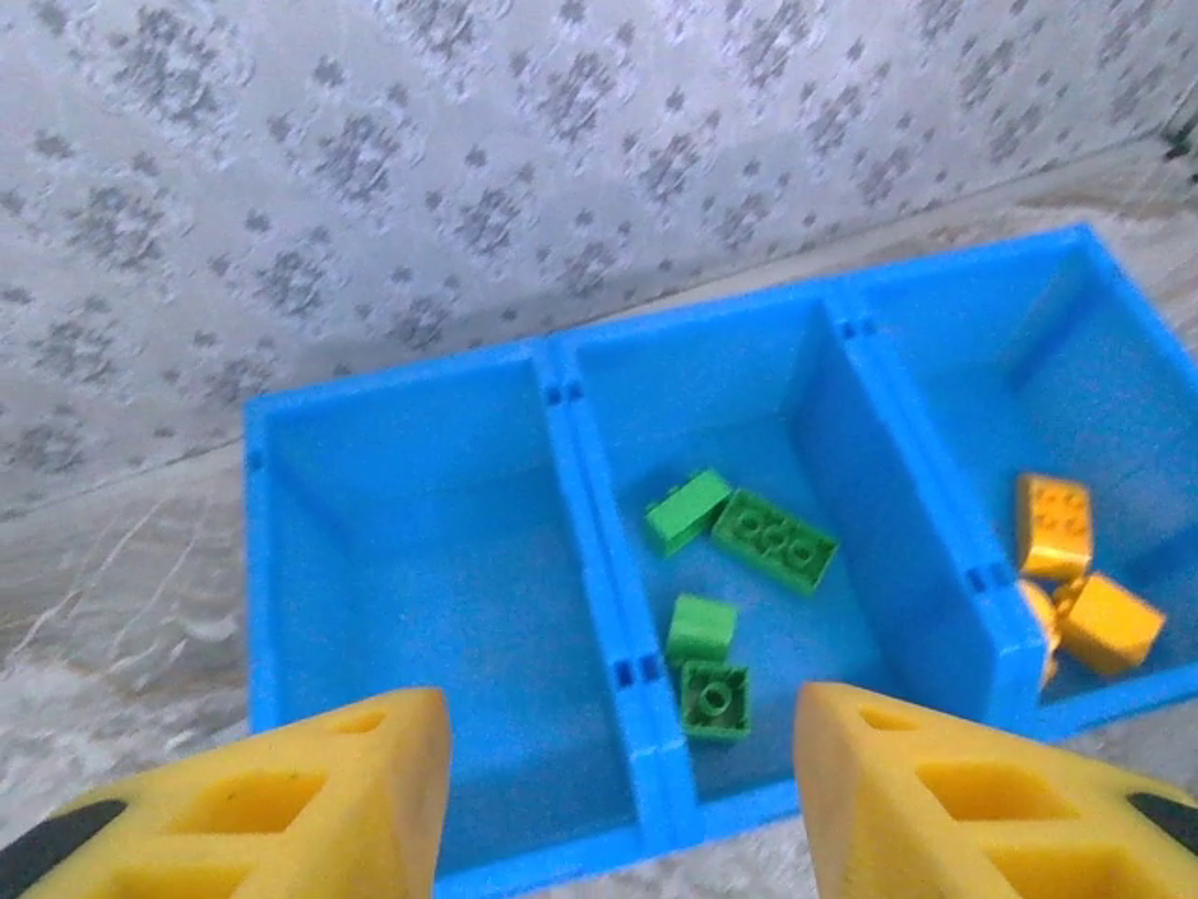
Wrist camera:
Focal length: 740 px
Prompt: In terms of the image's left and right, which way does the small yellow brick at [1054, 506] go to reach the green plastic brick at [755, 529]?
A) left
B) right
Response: A

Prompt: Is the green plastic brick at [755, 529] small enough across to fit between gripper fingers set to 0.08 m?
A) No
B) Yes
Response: B

